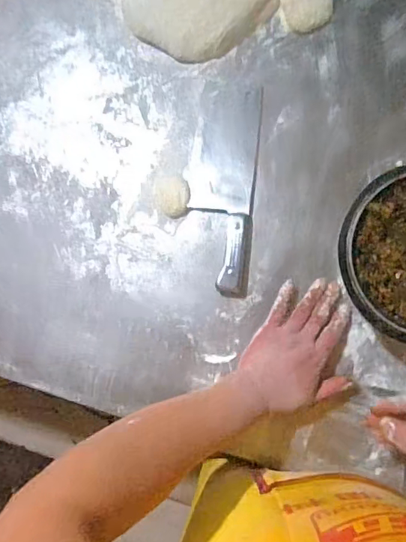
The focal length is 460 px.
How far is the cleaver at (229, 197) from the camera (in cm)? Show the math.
Edges: (237, 83), (220, 294)
Actual span: about 27.1 cm
Span in pixels = sqrt((237 - 220)^2 + (294 - 83)^2) = 212 px
Distance from the camera = focal length * actual span / span in pixels = 460 * 27.1 / 212 = 58.8 cm
